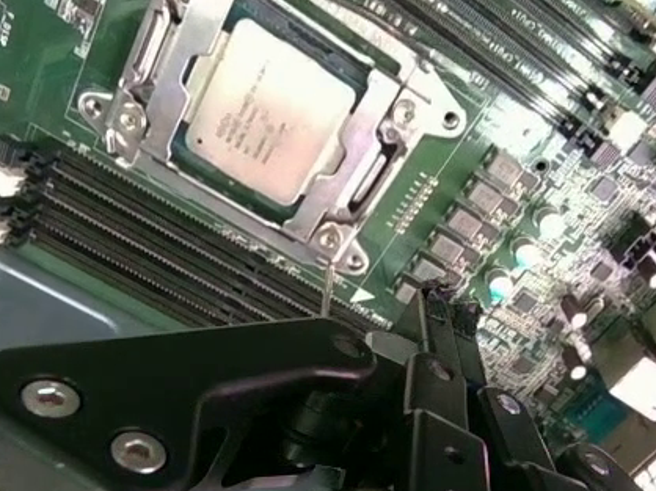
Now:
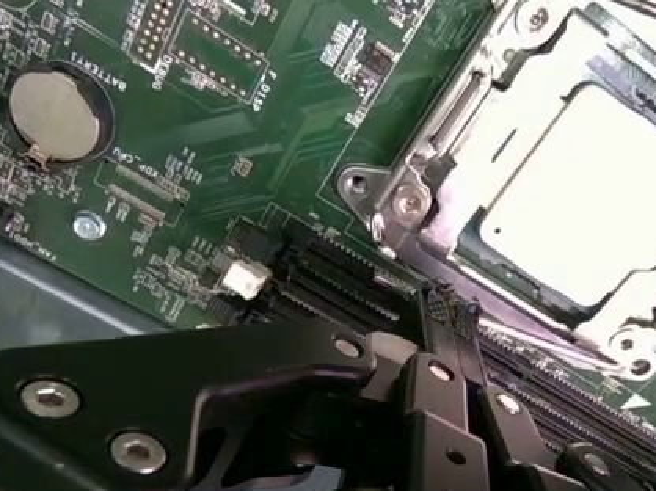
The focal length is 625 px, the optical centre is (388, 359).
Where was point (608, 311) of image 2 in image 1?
[305, 210]
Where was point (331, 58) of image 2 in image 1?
[53, 2]
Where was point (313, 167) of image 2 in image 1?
[57, 92]
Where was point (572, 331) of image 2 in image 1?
[282, 229]
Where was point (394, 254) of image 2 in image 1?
[130, 164]
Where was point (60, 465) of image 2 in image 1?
on the gripper
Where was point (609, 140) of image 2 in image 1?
[269, 64]
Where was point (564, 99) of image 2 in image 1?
[226, 30]
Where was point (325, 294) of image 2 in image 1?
[84, 198]
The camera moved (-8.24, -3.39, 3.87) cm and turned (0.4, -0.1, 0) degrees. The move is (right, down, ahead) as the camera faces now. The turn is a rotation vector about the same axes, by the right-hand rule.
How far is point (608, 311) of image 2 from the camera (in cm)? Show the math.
Same point in image 1: (305, 210)
Lens distortion: small
Without the rotation = (305, 210) rotated by (-0.4, 0.1, 0) degrees = (306, 215)
Shift in x = 306 - 608 = -302 px
Pixels from centre = 306 - 388 = -82 px
Depth = (focal length * move right - pixels from centre * move ahead) / shift = (625 * (-8.24) - (-82) * 3.87) / (-302) = (-5150 - (-317.34)) / (-302) = -4832.66 / (-302) = 16.0 cm
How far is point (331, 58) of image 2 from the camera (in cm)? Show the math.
Same point in image 1: (53, 2)
Lens distortion: small
Without the rotation = (53, 2) rotated by (-0.4, 0.1, 0) degrees = (56, 8)
Shift in x = 56 - 331 = -275 px
Pixels from centre = 56 - 388 = -332 px
Depth = (focal length * move right - pixels from centre * move ahead) / shift = (625 * (-8.24) - (-332) * 3.87) / (-275) = (-5150 - (-1284.84)) / (-275) = -3865.16 / (-275) = 14.1 cm
